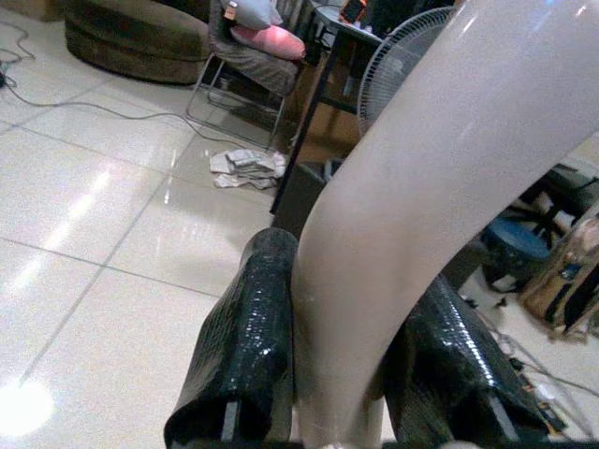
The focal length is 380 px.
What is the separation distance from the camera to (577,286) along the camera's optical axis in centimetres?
129.9

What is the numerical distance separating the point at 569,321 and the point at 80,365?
59.41 inches

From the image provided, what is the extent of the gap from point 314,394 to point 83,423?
30.20 inches

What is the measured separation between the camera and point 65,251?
3.031 feet

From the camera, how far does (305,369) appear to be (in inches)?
2.76

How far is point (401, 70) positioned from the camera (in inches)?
34.77

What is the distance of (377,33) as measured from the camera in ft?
4.035

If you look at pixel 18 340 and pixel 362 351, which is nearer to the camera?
pixel 362 351

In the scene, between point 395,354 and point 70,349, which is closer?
point 395,354

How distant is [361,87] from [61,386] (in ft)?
2.869

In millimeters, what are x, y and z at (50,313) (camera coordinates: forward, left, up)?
(790, 516, -196)

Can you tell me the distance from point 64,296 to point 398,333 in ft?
3.091

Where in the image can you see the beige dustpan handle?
(422,186)

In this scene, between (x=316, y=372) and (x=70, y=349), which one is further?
(x=70, y=349)

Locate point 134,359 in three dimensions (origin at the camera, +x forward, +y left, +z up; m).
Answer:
(0.771, 0.334, -0.285)

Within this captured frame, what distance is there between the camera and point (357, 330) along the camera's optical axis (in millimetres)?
62

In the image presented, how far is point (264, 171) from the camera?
4.750 feet

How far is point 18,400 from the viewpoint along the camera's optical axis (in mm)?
653
